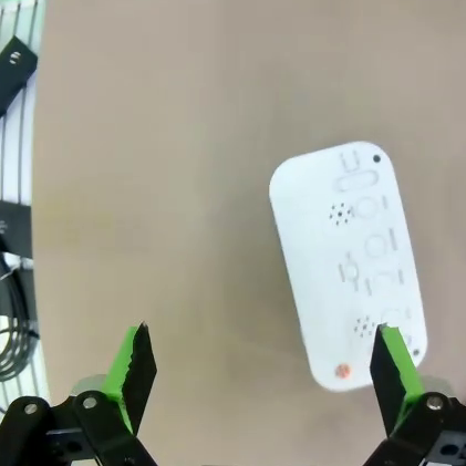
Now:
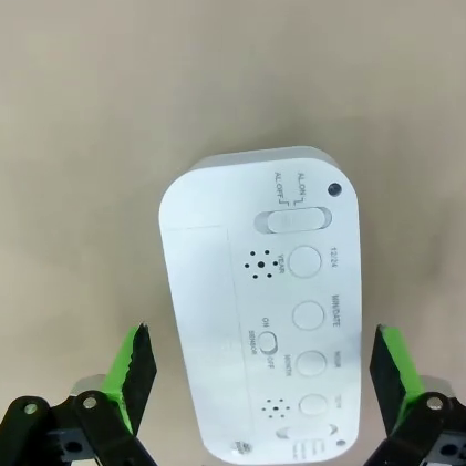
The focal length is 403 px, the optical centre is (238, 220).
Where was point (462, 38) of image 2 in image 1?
[435, 62]
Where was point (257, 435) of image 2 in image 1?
[353, 356]
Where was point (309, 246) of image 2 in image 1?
[368, 197]
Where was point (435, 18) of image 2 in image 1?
[415, 52]
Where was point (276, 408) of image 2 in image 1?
[364, 327]
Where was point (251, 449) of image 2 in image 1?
[350, 372]
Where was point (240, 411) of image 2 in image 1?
[339, 334]
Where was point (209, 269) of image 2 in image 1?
[307, 223]
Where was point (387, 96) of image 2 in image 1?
[394, 109]
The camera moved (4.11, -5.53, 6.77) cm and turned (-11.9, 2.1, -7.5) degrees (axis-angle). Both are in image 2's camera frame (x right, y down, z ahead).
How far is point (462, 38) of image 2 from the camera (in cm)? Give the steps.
In image 1: (435, 62)
Lens distortion: too large to triangulate
Depth: about 15.3 cm
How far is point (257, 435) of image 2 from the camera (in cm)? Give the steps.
In image 1: (353, 356)
Lens distortion: too large to triangulate
Depth: about 15.7 cm
